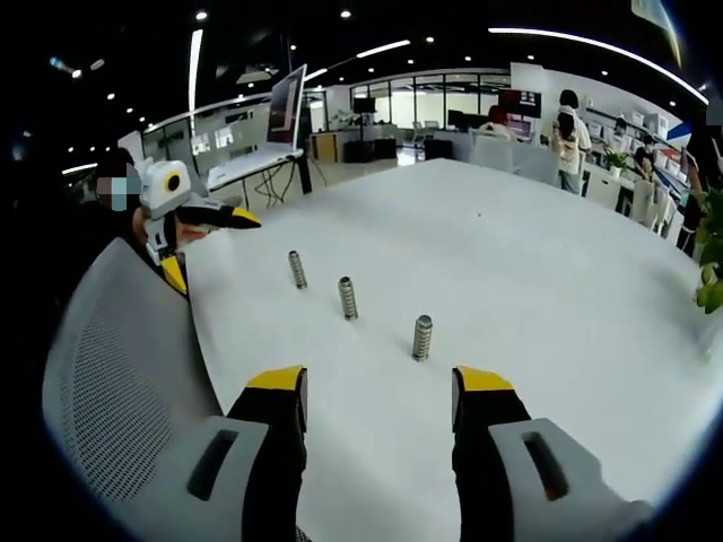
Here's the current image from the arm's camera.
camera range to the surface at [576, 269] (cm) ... 32.1
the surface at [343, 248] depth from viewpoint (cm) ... 42.2
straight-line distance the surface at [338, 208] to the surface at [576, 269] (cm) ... 55.9
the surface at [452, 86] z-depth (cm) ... 399.2
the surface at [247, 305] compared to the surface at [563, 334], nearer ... surface at [563, 334]
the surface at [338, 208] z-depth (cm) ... 59.8
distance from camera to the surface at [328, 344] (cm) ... 25.4
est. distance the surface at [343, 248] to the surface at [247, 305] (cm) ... 19.1
